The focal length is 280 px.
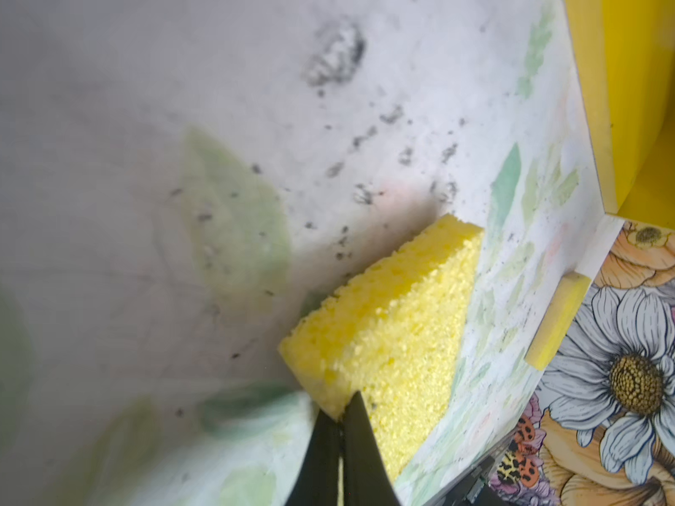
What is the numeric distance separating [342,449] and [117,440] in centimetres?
5.1

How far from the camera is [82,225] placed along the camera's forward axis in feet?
0.158

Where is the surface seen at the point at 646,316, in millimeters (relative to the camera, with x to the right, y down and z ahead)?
(632, 120, 571)

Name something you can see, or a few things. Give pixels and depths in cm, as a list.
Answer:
- yellow sponge (390, 333): 8.4 cm

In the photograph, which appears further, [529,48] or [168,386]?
[529,48]

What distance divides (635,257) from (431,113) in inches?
31.29

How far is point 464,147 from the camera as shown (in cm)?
10.9

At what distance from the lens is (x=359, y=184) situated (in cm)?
8.2

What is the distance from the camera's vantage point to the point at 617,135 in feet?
0.684

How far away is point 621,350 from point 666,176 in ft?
1.377

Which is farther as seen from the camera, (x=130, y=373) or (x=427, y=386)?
(x=427, y=386)

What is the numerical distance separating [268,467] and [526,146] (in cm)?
17.8

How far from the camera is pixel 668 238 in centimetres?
57.1

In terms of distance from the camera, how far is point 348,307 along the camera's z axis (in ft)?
0.258

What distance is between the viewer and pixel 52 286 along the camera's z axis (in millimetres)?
49

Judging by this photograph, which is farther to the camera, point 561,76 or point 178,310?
point 561,76

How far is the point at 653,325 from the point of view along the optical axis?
0.563 m

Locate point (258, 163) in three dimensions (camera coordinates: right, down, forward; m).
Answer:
(-0.017, -0.018, 0.062)
